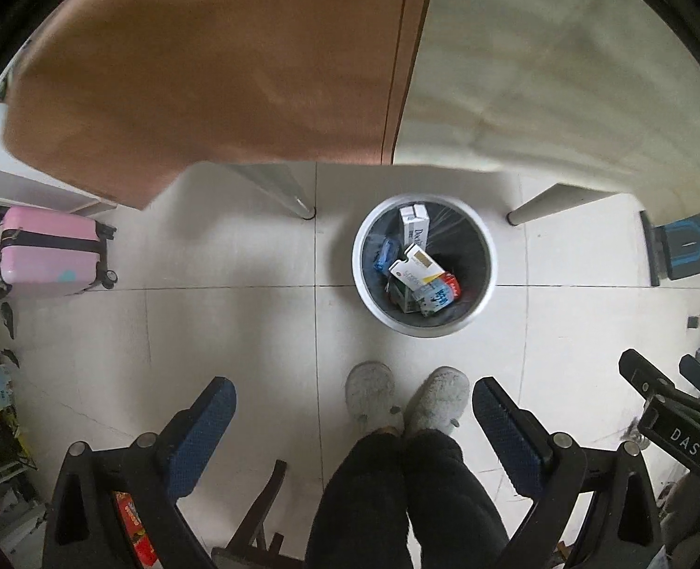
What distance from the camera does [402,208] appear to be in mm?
499

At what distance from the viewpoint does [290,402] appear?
74.1 centimetres

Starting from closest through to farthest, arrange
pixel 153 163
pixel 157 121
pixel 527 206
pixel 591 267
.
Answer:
pixel 157 121 < pixel 153 163 < pixel 527 206 < pixel 591 267

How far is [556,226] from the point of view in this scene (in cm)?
69.5

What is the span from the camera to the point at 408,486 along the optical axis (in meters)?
0.44

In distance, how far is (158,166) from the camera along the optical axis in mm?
227

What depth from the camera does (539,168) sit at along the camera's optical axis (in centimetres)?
25.4

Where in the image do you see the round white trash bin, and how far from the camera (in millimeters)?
[424,207], 492 millimeters

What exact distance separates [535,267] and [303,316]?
2.191ft

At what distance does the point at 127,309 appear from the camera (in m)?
0.78

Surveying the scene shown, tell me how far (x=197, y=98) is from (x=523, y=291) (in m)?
0.82

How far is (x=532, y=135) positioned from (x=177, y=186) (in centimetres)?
93.7

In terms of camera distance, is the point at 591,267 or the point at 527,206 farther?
the point at 591,267

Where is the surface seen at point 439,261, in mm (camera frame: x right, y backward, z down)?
(199, -621, -52)

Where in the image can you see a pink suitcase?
(46,253)

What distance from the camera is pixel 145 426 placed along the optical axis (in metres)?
0.77

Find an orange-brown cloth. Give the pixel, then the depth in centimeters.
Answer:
(201, 80), 13.2 centimeters

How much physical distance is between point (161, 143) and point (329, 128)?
149mm

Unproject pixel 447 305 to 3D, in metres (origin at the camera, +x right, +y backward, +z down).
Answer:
(0.190, -0.538, 0.040)

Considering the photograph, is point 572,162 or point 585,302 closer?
point 572,162
